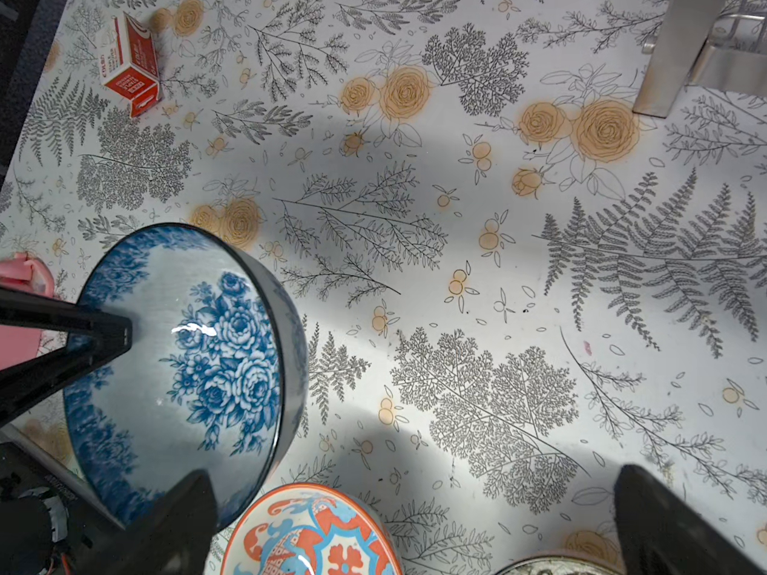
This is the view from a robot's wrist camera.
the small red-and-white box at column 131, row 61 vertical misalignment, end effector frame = up: 7.3 centimeters
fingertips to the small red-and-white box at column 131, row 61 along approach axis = 35.2 centimeters
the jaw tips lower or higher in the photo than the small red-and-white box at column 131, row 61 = lower
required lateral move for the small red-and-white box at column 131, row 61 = left
